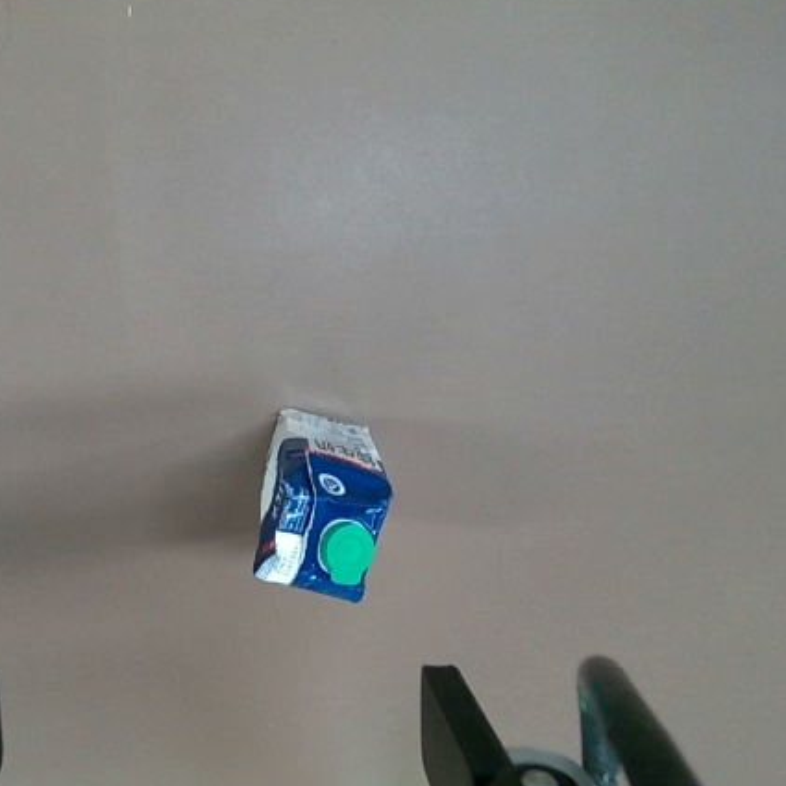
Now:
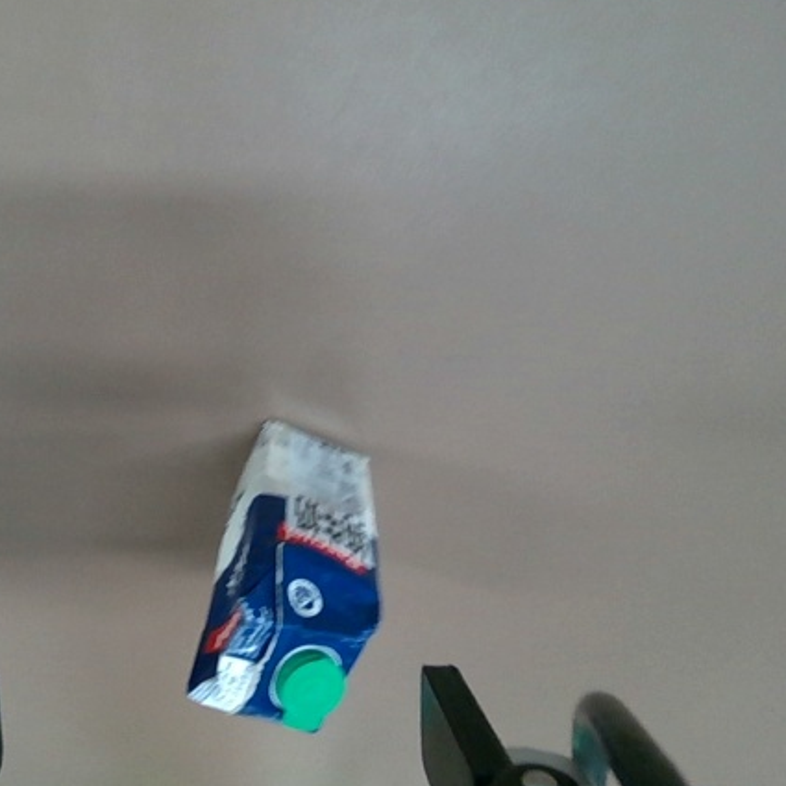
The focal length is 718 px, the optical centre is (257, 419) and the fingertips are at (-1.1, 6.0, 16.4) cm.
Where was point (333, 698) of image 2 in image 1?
[368, 557]
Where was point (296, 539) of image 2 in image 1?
[318, 453]
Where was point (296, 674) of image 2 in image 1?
[335, 536]
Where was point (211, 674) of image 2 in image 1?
[271, 554]
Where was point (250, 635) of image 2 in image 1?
[295, 510]
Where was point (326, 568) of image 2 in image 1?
[345, 468]
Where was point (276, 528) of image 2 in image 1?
[302, 447]
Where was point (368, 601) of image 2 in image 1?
[382, 486]
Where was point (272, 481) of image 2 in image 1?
[293, 434]
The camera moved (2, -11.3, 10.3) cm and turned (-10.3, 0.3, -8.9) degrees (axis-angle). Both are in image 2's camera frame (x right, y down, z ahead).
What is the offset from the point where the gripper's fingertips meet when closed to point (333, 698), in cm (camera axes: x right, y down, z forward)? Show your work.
In image 1: (368, 557)
Lens distortion: small
Without the rotation = (368, 557) rotated by (10.3, -0.3, 8.9) degrees = (350, 442)
Shift in y = 442 - 698 = -256 px
Pixels from centre = 442 - 419 = 23 px
Depth = (focal length · move down - pixels from centre · move ahead) / shift = (718 · (-11.3) - 23 · 10.3) / (-256) = (-8113.4 - 236.9) / (-256) = -8350.3 / (-256) = 32.6 cm
Right of the camera = (x - centre x) · depth / focal length = (333 - 257) · 32.6 / 718 = 3.5 cm
Down from the camera = (y - centre y) · depth / focal length = (698 - 419) · 32.6 / 718 = 12.7 cm
Offset = (right, down, depth) - fingertips = (3.5, 12.7, 32.6) - (-1.1, 6.0, 16.4) = (4.6, 6.7, 16.2) cm
Is that point where the fingertips would close? no
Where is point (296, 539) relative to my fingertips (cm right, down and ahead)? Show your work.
In image 1: (318, 453)
Lens distortion: small
Without the rotation = (318, 453) rotated by (10.3, -0.3, 8.9) degrees = (319, 333)
Shift in y = 333 - 539 = -206 px
Pixels from centre = 333 - 419 = -86 px
Depth = (focal length · move down - pixels from centre · move ahead) / shift = (718 · (-11.3) - (-86) · 10.3) / (-206) = (-8113.4 - (-885.8)) / (-206) = -7227.6 / (-206) = 35.1 cm
Right of the camera = (x - centre x) · depth / focal length = (296 - 257) · 35.1 / 718 = 1.9 cm
Down from the camera = (y - centre y) · depth / focal length = (539 - 419) · 35.1 / 718 = 5.9 cm
Offset = (right, down, depth) - fingertips = (1.9, 5.9, 35.1) - (-1.1, 6.0, 16.4) = (3.0, -0.1, 18.7) cm
Is that point where the fingertips would close? no
